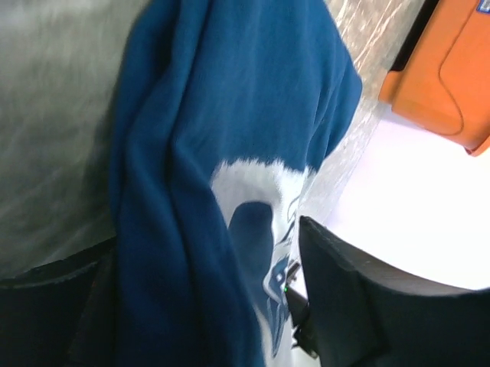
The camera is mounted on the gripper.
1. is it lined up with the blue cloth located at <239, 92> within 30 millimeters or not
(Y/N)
N
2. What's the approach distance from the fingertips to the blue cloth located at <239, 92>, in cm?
approx. 1.9 centimeters
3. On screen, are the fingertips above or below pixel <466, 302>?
above
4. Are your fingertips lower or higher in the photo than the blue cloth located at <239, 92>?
lower
